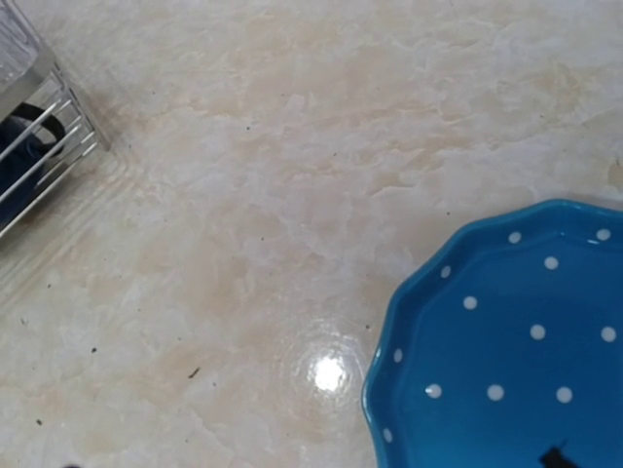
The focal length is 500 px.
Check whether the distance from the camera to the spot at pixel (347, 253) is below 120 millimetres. No.
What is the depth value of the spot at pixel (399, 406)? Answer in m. 0.230 metres.
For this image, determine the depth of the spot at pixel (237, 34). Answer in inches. 15.9 inches.
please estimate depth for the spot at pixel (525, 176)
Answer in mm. 279 millimetres.
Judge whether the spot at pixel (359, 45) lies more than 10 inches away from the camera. Yes.
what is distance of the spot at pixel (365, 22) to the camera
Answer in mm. 370 millimetres.
